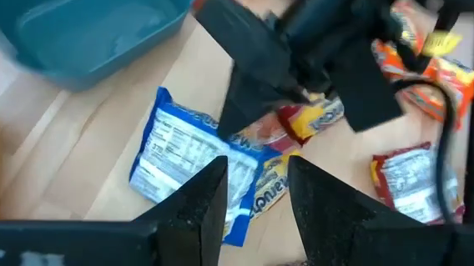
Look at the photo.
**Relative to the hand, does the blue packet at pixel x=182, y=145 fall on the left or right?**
left

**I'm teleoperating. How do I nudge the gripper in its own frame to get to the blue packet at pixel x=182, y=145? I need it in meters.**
left: 0.059, down: 0.058 and forward: 0.141

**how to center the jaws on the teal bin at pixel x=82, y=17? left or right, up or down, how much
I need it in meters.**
left: 0.199 and up: 0.061

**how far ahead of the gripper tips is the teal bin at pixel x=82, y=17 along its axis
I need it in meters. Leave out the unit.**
0.263

